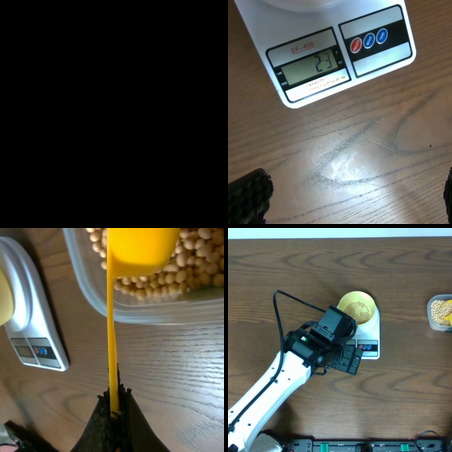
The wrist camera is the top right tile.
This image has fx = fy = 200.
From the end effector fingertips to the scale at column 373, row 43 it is 15 centimeters.
